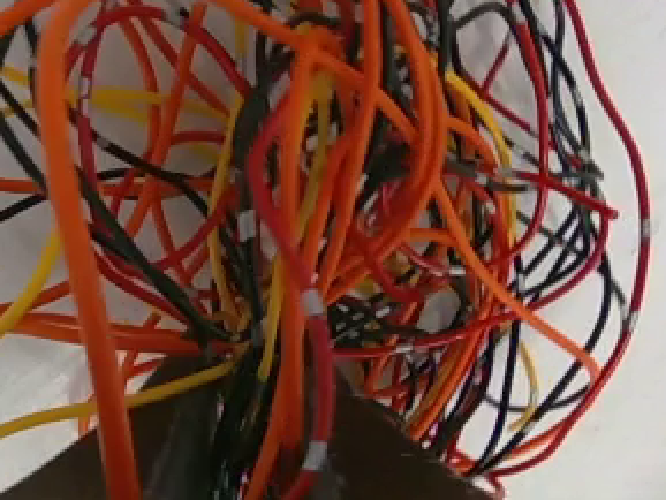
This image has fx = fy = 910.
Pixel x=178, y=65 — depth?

Approx. 134 millimetres

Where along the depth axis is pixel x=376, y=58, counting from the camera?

Approx. 106 millimetres

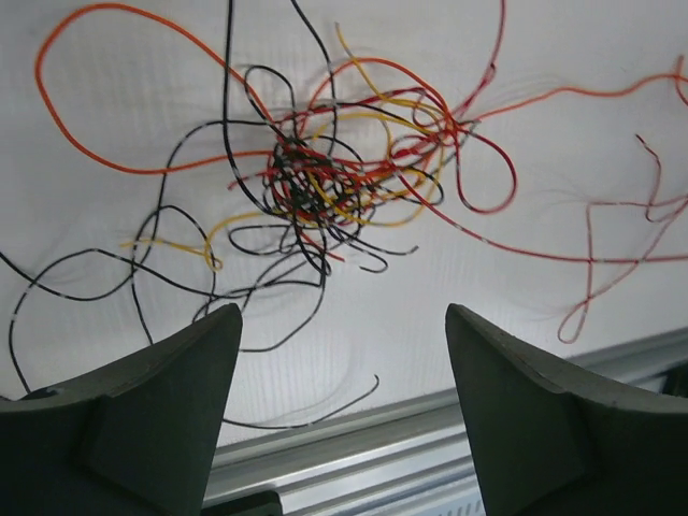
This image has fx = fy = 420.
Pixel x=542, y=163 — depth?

Approx. 263 millimetres

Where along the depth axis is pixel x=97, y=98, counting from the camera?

Approx. 180 millimetres

